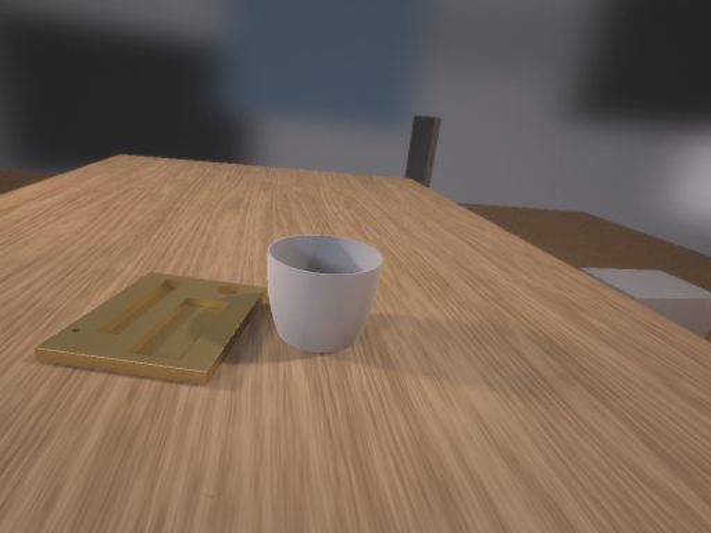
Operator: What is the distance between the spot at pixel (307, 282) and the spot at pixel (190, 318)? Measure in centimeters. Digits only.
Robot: 11.6
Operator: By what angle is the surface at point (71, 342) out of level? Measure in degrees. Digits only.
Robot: 0
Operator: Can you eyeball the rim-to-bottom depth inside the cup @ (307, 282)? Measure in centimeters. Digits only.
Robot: 6.8
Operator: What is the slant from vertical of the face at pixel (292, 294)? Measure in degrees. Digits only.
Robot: 3
